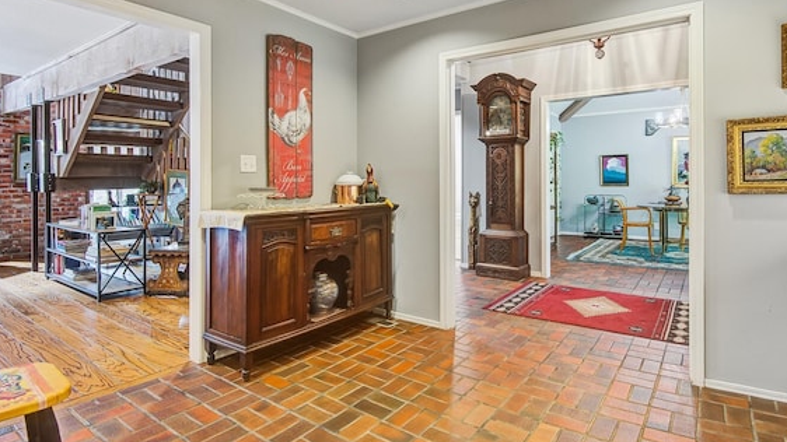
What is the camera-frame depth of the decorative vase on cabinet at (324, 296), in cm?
328.2
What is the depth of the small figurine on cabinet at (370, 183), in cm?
380.5
